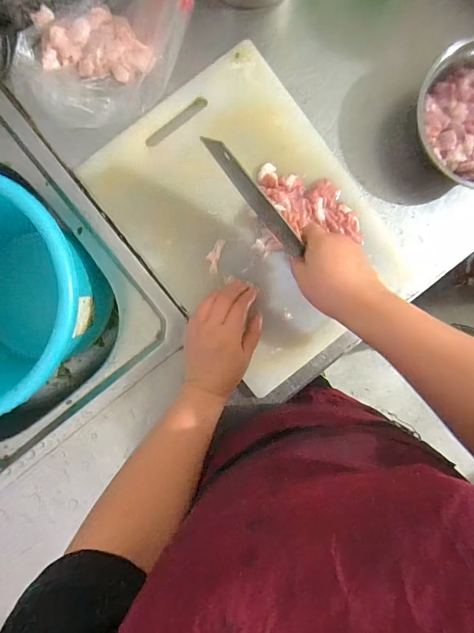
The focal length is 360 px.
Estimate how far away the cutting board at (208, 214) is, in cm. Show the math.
Edges: (159, 104), (350, 349)
Physical size ≈ 41.2 cm
Apparent size = √((350 - 159)² + (349 - 104)²) = 311 px
Distance from the camera = focal length × physical size / apparent size = 360 × 41.2 / 311 = 47.7 cm
